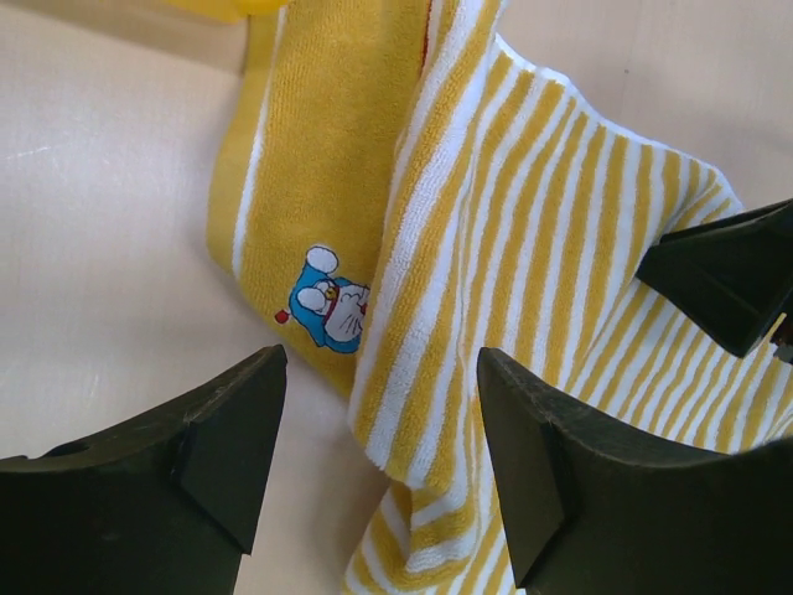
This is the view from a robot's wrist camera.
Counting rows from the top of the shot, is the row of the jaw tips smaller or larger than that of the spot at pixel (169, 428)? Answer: Smaller
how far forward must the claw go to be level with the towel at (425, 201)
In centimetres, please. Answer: Around 5.4 cm
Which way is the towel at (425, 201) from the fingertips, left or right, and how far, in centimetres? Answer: 1.5 cm right
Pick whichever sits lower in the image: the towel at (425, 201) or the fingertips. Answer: The fingertips
